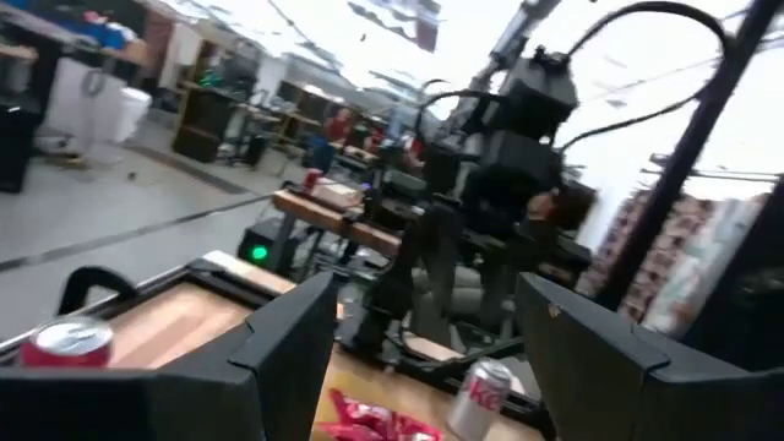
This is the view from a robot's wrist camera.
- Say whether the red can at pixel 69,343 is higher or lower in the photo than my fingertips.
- The red can at pixel 69,343 is lower in the photo.
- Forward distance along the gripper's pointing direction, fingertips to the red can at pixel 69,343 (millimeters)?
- 185 mm ahead.
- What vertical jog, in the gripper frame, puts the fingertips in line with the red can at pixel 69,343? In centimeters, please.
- You'd move 15.7 cm down.
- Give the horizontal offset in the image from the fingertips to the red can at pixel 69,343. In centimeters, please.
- Close to 29.1 cm to the left.
